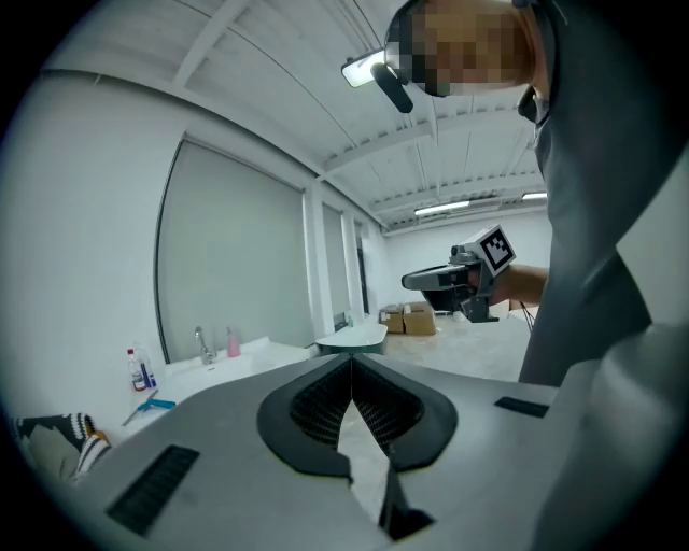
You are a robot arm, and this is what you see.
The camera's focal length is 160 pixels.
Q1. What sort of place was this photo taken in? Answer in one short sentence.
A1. It was taken in a large indoor room with white walls and a white beamed ceiling.

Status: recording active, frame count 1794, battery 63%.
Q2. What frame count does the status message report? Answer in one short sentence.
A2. The reported frame count is 1794.

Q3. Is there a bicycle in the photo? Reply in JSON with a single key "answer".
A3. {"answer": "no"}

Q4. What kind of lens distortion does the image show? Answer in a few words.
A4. Strong fisheye distortion, dark corners

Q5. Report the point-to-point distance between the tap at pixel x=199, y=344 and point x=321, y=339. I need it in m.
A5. 1.27 m

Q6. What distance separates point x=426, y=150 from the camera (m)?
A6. 1.67 m

